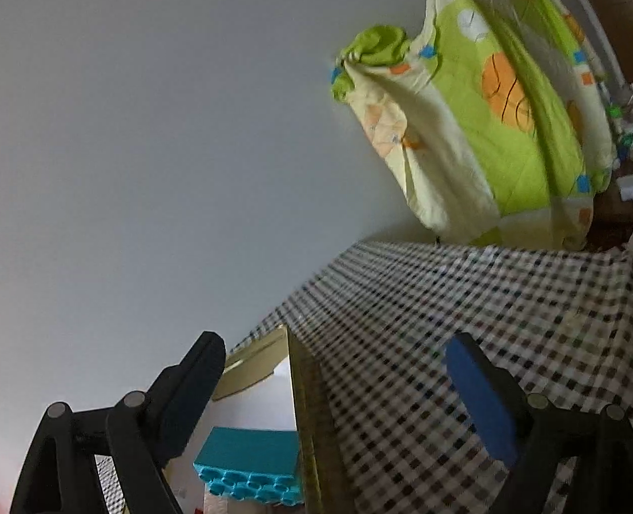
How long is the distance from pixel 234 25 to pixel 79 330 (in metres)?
0.571

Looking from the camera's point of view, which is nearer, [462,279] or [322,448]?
[322,448]

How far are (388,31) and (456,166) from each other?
0.300 meters

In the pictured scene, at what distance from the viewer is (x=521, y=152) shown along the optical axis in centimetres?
42.7

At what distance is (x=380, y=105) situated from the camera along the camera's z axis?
1.507 ft

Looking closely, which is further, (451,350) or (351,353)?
(351,353)

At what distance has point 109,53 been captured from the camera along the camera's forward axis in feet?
1.130

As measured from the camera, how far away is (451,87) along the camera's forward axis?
1.453 feet

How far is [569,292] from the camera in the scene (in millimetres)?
172

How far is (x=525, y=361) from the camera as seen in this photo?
0.160 meters

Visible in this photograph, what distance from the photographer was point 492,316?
8.34 inches

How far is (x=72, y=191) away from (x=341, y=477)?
1.636 feet

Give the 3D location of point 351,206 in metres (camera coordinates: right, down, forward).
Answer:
(0.060, -0.087, 0.524)

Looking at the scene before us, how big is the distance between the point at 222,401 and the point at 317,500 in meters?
0.233

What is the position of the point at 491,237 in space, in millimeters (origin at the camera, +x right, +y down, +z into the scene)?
(314, -33, 492)

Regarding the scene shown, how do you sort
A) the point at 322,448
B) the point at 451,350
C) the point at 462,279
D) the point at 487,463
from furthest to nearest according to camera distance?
the point at 462,279 > the point at 322,448 > the point at 487,463 > the point at 451,350

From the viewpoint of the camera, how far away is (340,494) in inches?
5.67

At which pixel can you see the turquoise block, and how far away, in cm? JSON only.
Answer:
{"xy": [251, 468], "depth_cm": 14.0}
